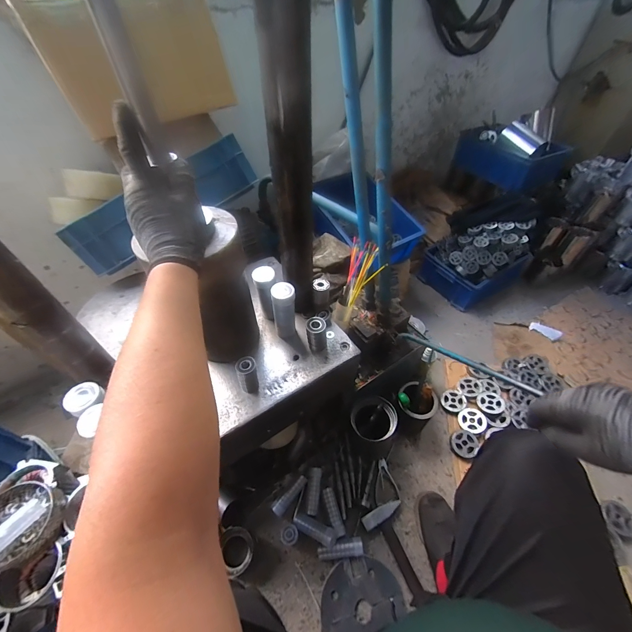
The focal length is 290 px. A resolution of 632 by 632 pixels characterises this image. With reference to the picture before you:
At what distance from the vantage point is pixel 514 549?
0.384 meters

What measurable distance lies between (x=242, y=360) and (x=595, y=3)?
2732 mm

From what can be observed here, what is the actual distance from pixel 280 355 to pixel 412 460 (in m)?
0.523

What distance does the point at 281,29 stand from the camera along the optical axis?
321 millimetres

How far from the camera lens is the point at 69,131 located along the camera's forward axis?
0.659 metres

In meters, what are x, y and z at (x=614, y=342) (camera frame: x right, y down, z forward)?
(1.198, 0.108, 1.170)

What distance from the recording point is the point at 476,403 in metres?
0.944

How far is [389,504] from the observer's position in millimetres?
774

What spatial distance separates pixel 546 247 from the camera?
1333 millimetres

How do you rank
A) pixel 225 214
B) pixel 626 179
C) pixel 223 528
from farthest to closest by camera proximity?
pixel 626 179, pixel 223 528, pixel 225 214

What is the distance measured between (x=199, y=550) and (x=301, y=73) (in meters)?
0.481

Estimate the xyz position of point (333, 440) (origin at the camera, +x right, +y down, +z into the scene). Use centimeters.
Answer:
(5.4, 37.9, 88.8)

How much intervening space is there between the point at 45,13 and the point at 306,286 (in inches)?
23.90

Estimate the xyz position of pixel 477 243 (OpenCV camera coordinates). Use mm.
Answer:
(635, -283, 1145)

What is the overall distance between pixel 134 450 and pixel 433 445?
0.915 m

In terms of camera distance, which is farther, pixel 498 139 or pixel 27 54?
pixel 498 139

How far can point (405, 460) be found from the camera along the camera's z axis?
2.863 ft

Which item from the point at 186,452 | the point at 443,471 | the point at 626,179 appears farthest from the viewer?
the point at 626,179

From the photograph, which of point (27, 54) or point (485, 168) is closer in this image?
point (27, 54)

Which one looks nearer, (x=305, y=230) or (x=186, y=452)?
(x=186, y=452)

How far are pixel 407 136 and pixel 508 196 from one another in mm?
534

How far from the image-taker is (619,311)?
4.119ft

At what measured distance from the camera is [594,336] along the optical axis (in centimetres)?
118.8
